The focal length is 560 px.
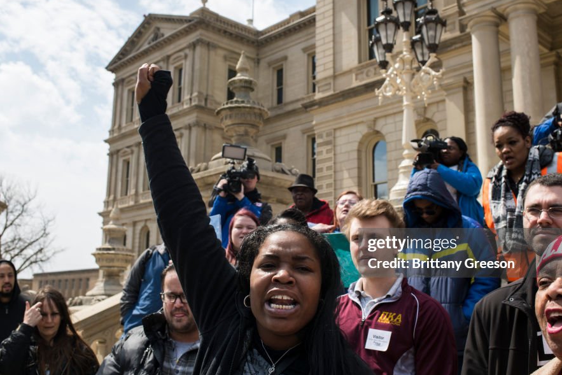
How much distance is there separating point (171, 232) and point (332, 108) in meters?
20.9

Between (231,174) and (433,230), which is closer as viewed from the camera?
(433,230)

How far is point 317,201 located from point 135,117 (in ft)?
140

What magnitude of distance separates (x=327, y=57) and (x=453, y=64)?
668cm

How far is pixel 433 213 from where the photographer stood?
12.8ft

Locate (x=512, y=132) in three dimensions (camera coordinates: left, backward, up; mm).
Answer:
(-1754, -4191, 416)

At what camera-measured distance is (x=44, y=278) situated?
4039cm

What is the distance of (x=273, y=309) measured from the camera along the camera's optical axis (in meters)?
1.88

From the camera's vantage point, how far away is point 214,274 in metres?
2.06

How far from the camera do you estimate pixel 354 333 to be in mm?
3107

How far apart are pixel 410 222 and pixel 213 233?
2.21m

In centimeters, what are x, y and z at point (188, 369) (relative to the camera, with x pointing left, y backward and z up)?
(55, -336, -109)

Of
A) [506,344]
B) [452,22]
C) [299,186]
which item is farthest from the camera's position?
[452,22]

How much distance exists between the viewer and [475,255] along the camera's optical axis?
2.69 meters

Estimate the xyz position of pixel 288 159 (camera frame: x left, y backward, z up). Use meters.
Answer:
(-0.52, -37.85, 1.90)

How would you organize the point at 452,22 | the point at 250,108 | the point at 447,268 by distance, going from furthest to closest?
the point at 452,22, the point at 250,108, the point at 447,268

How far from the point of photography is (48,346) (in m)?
4.56

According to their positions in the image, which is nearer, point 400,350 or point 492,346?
point 492,346

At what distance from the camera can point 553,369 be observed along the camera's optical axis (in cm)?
179

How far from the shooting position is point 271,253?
6.43ft

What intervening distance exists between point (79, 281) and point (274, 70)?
66.5ft

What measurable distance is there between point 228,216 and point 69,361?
2.25 meters

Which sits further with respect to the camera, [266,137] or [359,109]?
[266,137]
